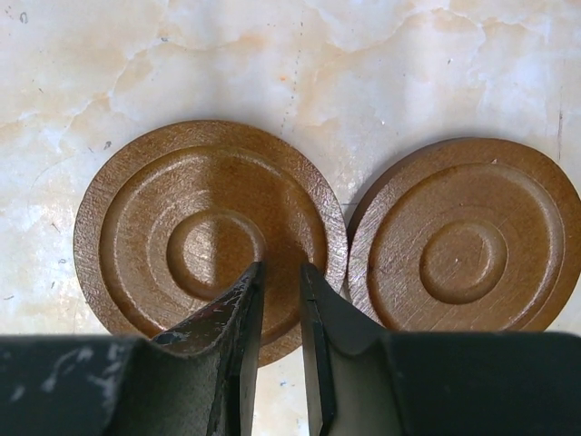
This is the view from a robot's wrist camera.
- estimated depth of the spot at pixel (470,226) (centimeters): 15.5
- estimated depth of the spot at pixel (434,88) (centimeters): 14.6
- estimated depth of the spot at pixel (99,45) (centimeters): 13.2
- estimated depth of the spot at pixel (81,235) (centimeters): 13.9
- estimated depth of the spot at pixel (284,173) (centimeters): 14.0
